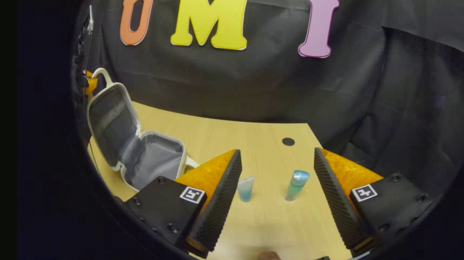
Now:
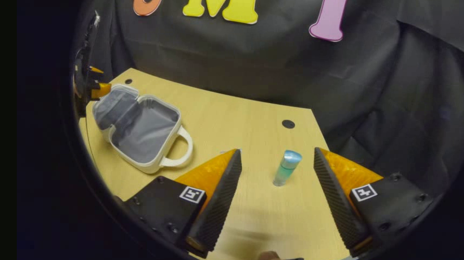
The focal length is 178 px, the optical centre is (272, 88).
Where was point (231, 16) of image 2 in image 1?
[220, 43]
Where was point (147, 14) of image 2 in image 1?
[134, 43]
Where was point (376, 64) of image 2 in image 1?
[365, 74]
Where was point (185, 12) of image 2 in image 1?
[173, 42]
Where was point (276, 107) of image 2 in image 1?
[274, 126]
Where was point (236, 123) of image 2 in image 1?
[240, 148]
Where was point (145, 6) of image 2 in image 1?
[131, 35]
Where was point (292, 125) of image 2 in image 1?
[292, 142]
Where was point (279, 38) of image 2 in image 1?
[270, 61]
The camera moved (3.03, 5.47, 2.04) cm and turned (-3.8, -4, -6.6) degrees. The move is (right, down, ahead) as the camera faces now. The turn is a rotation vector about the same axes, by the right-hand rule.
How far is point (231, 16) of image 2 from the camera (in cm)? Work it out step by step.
Same point in image 1: (220, 43)
Lens distortion: too large to triangulate
Estimated depth: about 66.0 cm
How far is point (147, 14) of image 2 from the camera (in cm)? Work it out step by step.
Same point in image 1: (134, 43)
Lens distortion: too large to triangulate
Estimated depth: about 65.0 cm
